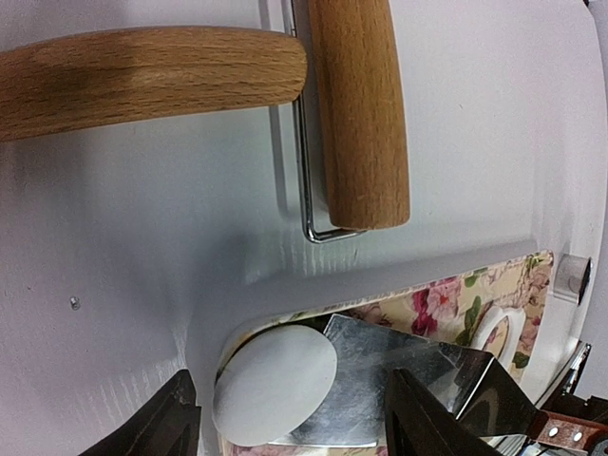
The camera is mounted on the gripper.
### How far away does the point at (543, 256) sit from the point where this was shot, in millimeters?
224 mm

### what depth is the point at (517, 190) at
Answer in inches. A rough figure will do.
8 in

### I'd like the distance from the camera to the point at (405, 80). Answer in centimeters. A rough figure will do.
13 cm

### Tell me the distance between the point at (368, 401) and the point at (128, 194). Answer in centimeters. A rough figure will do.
14 cm

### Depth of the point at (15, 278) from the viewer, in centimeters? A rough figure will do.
8 cm

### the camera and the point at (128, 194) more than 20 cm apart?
no

